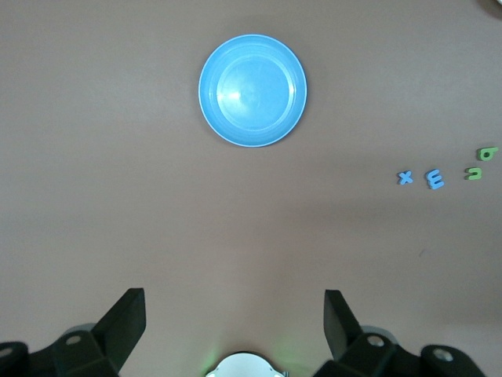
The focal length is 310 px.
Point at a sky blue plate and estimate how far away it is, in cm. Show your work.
Position in the image: (252, 90)
Edge pixels: (252, 34), (252, 147)
Span in the image = 147 - 34 = 113 px
Actual span ≈ 20.2 cm
Distance = focal length × actual span / span in the image = 310 × 20.2 / 113 = 55.4 cm
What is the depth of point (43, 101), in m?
0.601
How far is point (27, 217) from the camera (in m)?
0.656
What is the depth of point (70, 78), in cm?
58.9
